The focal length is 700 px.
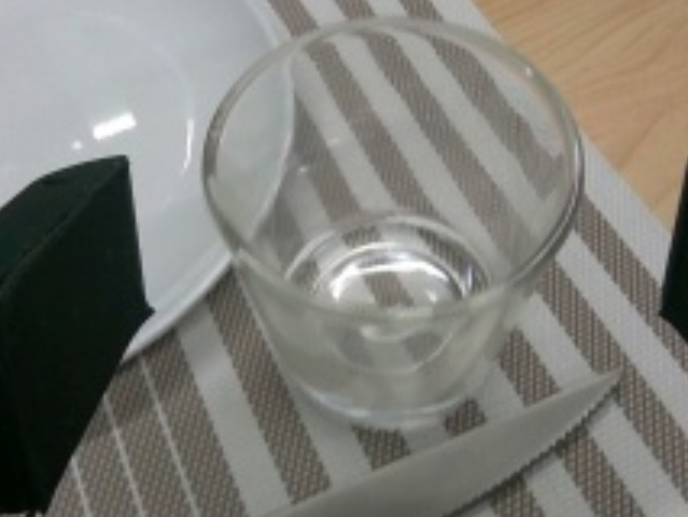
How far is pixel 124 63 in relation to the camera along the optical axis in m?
0.263

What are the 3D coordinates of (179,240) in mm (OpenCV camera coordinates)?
(-51, -6, 219)

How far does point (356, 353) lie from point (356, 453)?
58mm

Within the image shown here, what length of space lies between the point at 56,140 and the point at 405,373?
6.46 inches

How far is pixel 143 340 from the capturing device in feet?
0.635

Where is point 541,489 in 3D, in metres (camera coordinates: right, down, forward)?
(0.052, 0.060, 0.185)

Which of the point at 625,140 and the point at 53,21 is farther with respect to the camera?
the point at 53,21

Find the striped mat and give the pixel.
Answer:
[650,321]

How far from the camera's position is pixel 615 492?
0.184 metres

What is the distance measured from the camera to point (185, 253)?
0.213 meters

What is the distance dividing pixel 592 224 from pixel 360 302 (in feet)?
0.264

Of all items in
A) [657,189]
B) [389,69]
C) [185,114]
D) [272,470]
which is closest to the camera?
[389,69]

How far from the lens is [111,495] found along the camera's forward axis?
191 millimetres

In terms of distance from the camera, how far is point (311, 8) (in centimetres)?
27.8

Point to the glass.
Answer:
(392, 214)

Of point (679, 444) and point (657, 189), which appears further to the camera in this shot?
point (657, 189)

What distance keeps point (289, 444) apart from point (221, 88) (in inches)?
5.01

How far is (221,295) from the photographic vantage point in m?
0.218

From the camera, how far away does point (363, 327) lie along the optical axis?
0.135 meters
